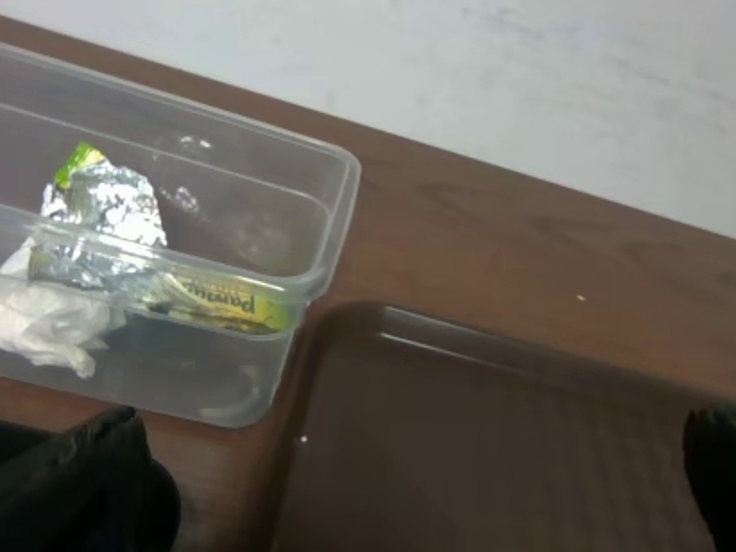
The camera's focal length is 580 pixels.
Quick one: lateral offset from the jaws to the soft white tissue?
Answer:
I'd say 0.165 m left.
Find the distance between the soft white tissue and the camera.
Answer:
Around 0.253 m.
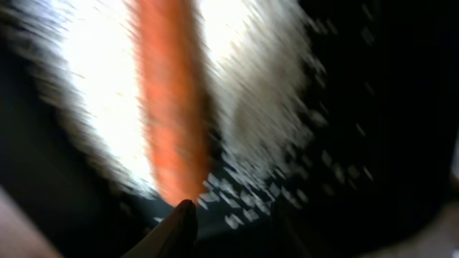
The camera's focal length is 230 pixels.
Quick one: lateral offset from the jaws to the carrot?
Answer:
I'd say 0.028 m left.
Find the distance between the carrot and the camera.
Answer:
Around 0.110 m.
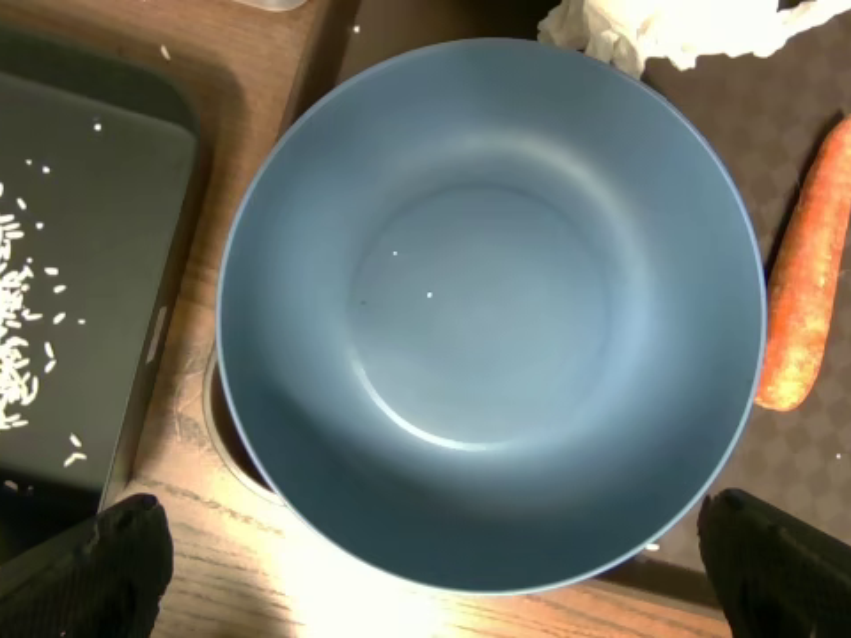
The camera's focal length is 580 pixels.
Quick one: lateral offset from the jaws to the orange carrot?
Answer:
I'd say 0.161 m right.
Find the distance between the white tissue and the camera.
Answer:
Around 0.234 m.
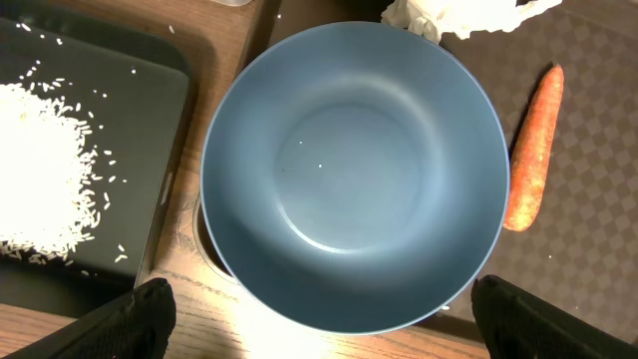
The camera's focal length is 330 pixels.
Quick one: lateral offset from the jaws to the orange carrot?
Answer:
I'd say 0.161 m right.
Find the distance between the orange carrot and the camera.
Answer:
Around 0.244 m.
